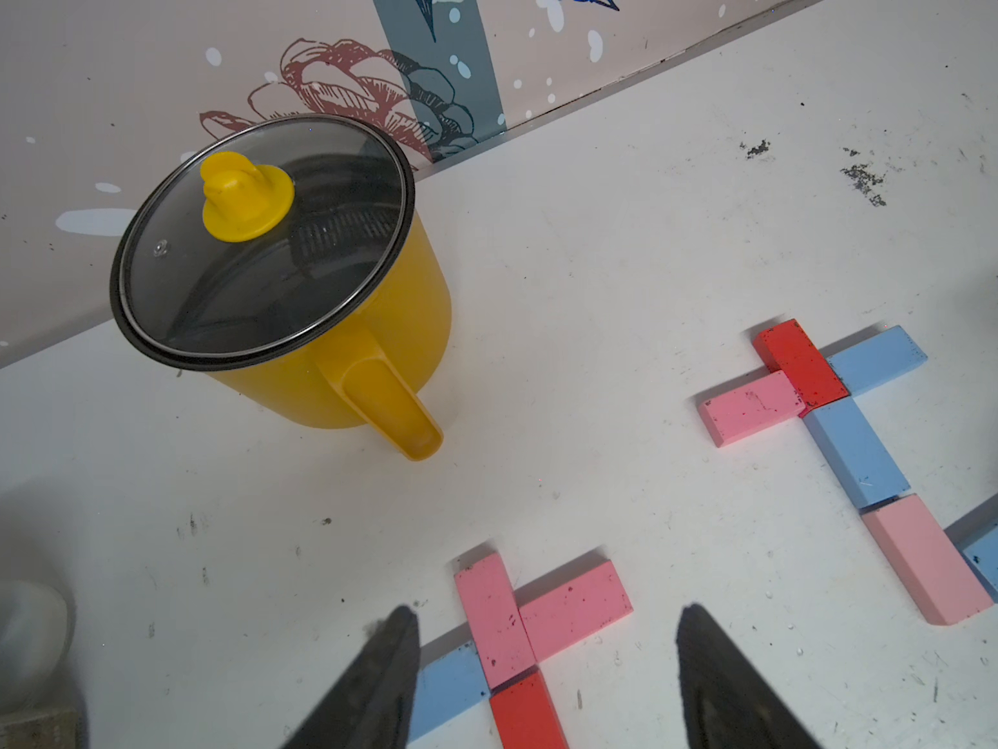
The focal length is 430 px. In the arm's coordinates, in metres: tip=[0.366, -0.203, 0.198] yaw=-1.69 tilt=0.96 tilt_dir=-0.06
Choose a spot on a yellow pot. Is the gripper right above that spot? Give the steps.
Yellow pot: pixel (331, 321)
Where the gripper would land: (570, 623)
Offset right in the picture ≈ -0.109 m
Offset up in the picture ≈ 0.122 m
Picture right, in the arm's axes = (cos(yaw), sin(yaw)) = (cos(-1.69), sin(-1.69)) = (-0.119, -0.993)
Picture up, in the arm's axes = (-sin(yaw), cos(yaw)) = (0.993, -0.119)
Move = offset right × picture right + offset up × picture up = -0.109 × (-0.119, -0.993) + 0.122 × (0.993, -0.119) = (0.134, 0.094) m
Target = tip + move = (0.366, -0.203) + (0.134, 0.094) = (0.500, -0.109) m
Distance to move = √(0.134² + 0.094²) = 0.164 m
Lined up (within 0.02 m)? 0.164 ≥ 0.02, so no
